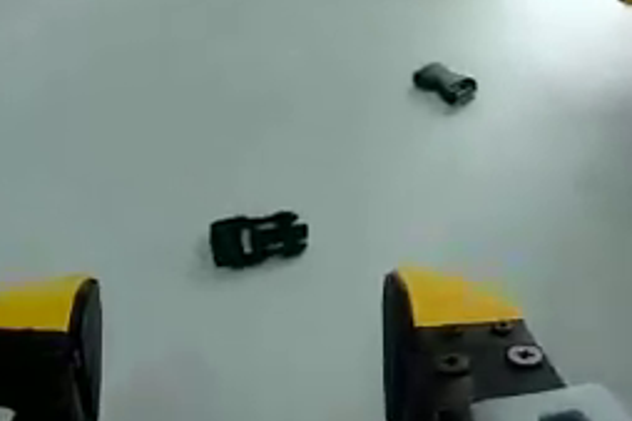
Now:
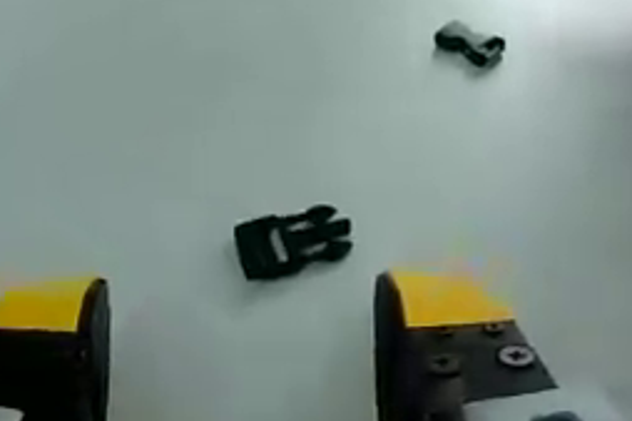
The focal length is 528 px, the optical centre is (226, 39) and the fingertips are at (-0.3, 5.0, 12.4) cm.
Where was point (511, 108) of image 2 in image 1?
[498, 143]
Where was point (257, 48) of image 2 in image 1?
[258, 78]
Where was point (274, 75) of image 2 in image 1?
[269, 102]
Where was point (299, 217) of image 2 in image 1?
[266, 220]
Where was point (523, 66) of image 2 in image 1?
[511, 106]
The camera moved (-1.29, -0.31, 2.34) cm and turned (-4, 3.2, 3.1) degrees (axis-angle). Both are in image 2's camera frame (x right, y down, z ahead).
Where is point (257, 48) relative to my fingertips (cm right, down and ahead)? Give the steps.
Match in image 1: (258, 78)
Lens distortion: small
Without the rotation = (258, 78) rotated by (4, -3.2, -3.1) degrees = (229, 40)
Parallax in x = 229 − 257 = -28 px
Pixels from centre = 229 − 226 = 3 px
Depth = (focal length × move right − pixels from centre × move ahead) / parallax = (528 × (-1.29) − 3 × 2.34) / (-28) = (-681.12 − 7.02) / (-28) = -688.14 / (-28) = 24.6 cm
Right of the camera = (x − centre x) × depth / focal length = (257 − 226) × 24.6 / 528 = 1.4 cm
Down from the camera = (y − centre y) × depth / focal length = (48 − 39) × 24.6 / 528 = 0.4 cm
From the fingertips = (right, down, depth) − fingertips = (1.4, 0.4, 24.6) − (-0.3, 5.0, 12.4) = (1.7, -4.6, 12.2) cm
Between the fingers? no
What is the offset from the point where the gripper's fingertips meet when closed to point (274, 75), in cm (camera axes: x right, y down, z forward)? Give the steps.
Match in image 1: (269, 102)
Lens distortion: small
Without the rotation = (269, 102) rotated by (4, -3.2, -3.1) degrees = (242, 63)
Parallax in x = 242 − 274 = -32 px
Pixels from centre = 242 − 226 = 16 px
Depth = (focal length × move right − pixels from centre × move ahead) / parallax = (528 × (-1.29) − 16 × 2.34) / (-32) = (-681.12 − 37.44) / (-32) = -718.56 / (-32) = 22.5 cm
Right of the camera = (x − centre x) × depth / focal length = (274 − 226) × 22.5 / 528 = 2.0 cm
Down from the camera = (y − centre y) × depth / focal length = (75 − 39) × 22.5 / 528 = 1.5 cm
From the fingertips = (right, down, depth) − fingertips = (2.0, 1.5, 22.5) − (-0.3, 5.0, 12.4) = (2.3, -3.5, 10.1) cm
Between the fingers? no
